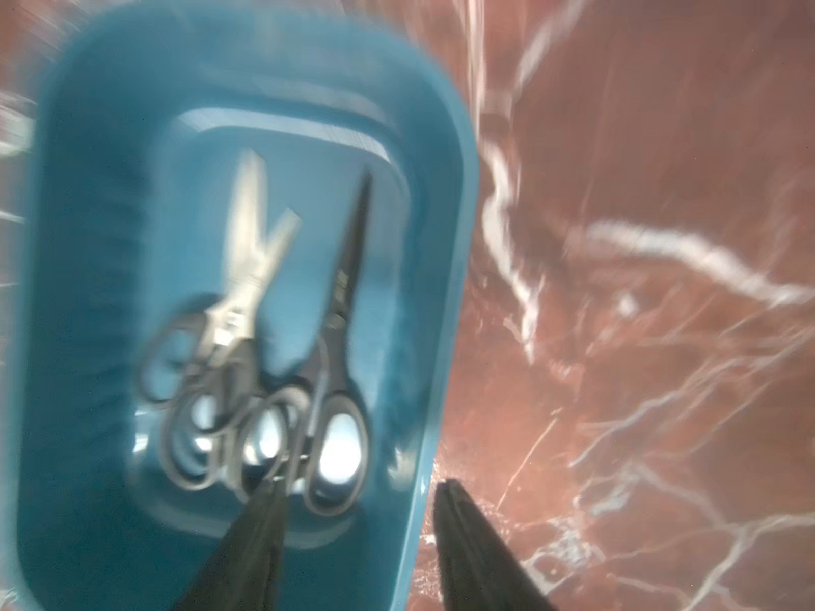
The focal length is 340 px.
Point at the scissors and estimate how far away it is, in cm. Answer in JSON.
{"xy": [327, 456], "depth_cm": 19.4}
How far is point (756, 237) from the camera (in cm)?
18.8
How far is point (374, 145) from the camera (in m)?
0.178
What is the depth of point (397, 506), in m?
0.151
